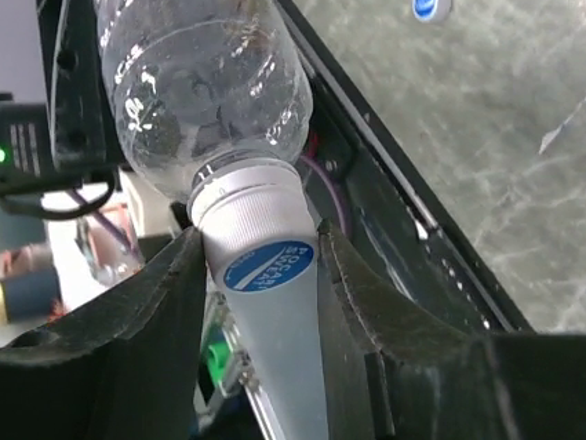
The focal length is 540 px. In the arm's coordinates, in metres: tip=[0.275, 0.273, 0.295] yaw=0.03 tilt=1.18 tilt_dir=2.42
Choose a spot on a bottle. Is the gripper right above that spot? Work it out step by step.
Bottle: at (207, 86)
Spot straight below the gripper: (261, 236)
Offset right in the image ≈ -0.022 m
Offset up in the image ≈ 0.041 m
Image right, in the arm's axes = (cos(yaw), sin(yaw)) = (cos(0.03), sin(0.03)) = (1.000, 0.030)
Image up, in the arm's axes = (-sin(yaw), cos(yaw)) = (-0.030, 1.000)
Move = offset right · image right + offset up · image up = -0.022 · (1.000, 0.030) + 0.041 · (-0.030, 1.000) = (-0.023, 0.040) m
Target = tip + move = (0.275, 0.273) + (-0.023, 0.040) = (0.252, 0.313) m
Distance to move = √((-0.023)² + 0.040²) = 0.046 m
Lined up (within 0.02 m)? 0.046 ≥ 0.02, so no
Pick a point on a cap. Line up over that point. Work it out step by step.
Cap: at (250, 213)
Spot straight below the gripper: (261, 236)
Offset right in the image ≈ 0.003 m
Offset up in the image ≈ 0.009 m
Image right, in the arm's axes = (cos(yaw), sin(yaw)) = (cos(0.03), sin(0.03)) = (1.000, 0.030)
Image up, in the arm's axes = (-sin(yaw), cos(yaw)) = (-0.030, 1.000)
Move = offset right · image right + offset up · image up = 0.003 · (1.000, 0.030) + 0.009 · (-0.030, 1.000) = (0.003, 0.009) m
Target = tip + move = (0.275, 0.273) + (0.003, 0.009) = (0.278, 0.282) m
Distance to move = √(0.003² + 0.009²) = 0.009 m
Lined up before the move (within 0.02 m)? 0.009 < 0.02, so yes
